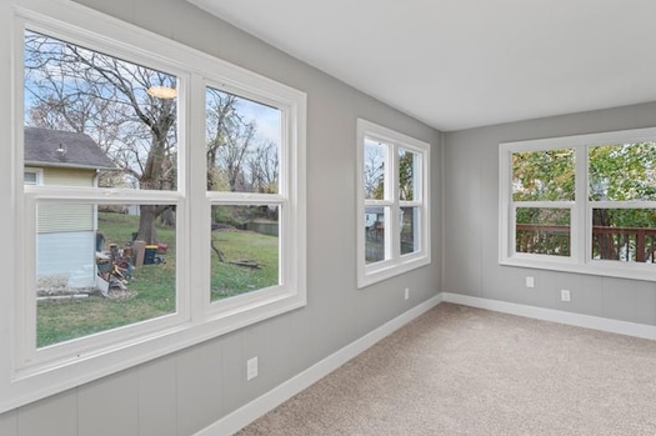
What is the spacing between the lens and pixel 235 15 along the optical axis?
195cm

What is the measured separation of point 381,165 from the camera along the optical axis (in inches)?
147

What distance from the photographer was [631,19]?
1.98 meters

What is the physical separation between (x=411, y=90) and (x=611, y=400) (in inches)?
108

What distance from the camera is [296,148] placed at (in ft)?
8.17

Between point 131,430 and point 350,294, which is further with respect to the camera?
point 350,294

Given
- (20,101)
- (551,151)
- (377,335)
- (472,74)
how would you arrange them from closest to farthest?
(20,101) → (472,74) → (377,335) → (551,151)

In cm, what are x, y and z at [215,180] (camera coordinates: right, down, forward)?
(-65, -22, 207)

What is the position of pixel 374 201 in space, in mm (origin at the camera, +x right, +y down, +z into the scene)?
(454, -161, 3521)

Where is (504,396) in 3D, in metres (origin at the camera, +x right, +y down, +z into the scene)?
(1.21, 1.23, 2.49)

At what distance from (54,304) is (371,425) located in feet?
5.83

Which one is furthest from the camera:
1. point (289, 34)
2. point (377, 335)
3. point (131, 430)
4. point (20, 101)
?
point (377, 335)

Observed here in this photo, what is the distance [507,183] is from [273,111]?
128 inches

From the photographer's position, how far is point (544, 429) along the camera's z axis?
2.13m

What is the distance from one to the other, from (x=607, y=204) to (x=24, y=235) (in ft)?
15.6

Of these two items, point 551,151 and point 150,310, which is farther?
point 551,151

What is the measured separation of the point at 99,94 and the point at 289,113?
119 centimetres

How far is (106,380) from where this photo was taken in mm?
1540

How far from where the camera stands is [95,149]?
1573 millimetres

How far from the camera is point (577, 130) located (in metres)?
3.90

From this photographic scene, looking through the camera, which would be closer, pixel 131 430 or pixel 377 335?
pixel 131 430

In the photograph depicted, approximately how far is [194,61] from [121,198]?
0.79 metres

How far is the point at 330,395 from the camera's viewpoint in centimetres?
250
